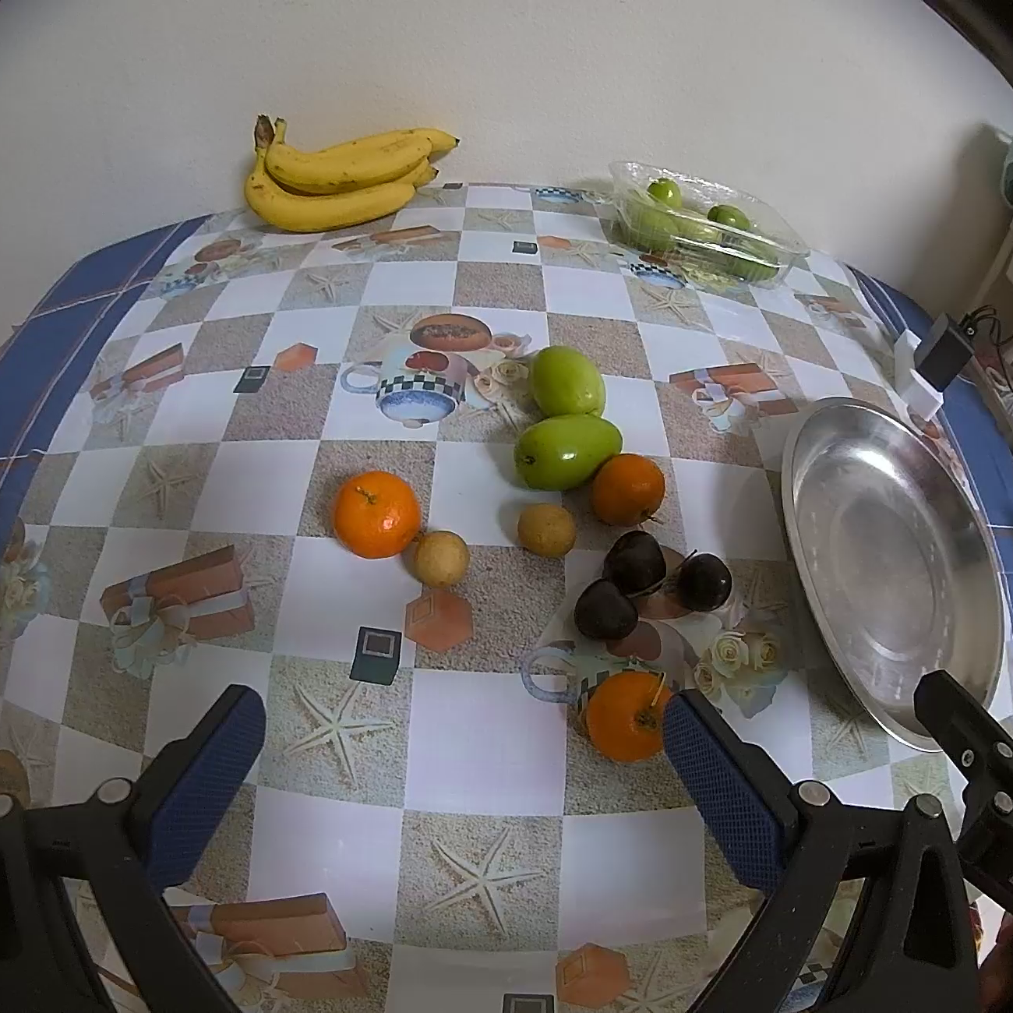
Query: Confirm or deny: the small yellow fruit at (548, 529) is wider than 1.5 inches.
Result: no
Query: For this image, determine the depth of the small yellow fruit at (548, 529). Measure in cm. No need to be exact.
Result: 21 centimetres
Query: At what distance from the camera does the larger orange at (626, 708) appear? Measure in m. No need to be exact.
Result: 0.17 metres
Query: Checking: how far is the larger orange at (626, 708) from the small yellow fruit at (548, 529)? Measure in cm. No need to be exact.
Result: 9 centimetres
